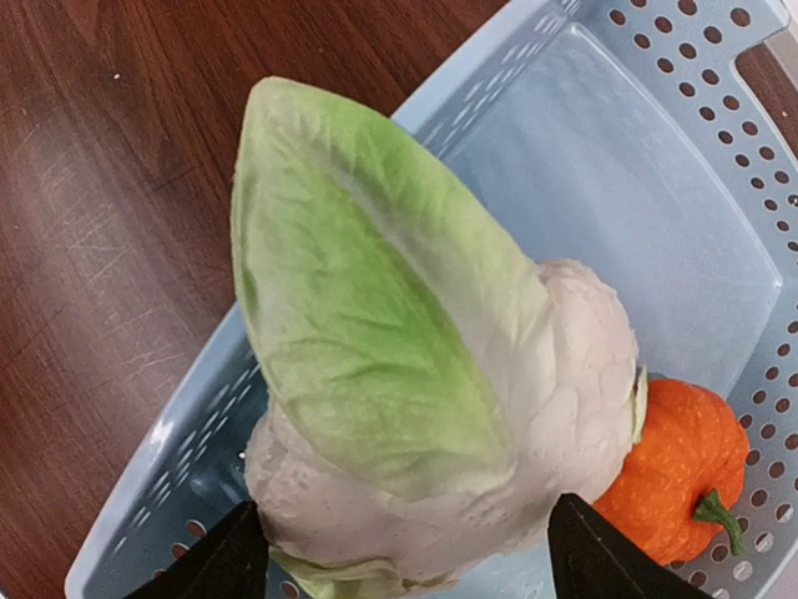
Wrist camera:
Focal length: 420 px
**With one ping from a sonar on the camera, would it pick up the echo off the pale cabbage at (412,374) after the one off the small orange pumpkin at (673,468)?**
no

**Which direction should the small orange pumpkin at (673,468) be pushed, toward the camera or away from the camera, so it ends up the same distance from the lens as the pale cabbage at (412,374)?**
toward the camera

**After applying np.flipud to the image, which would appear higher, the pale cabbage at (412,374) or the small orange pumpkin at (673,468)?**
the small orange pumpkin

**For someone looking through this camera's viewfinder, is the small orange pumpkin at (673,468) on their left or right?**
right

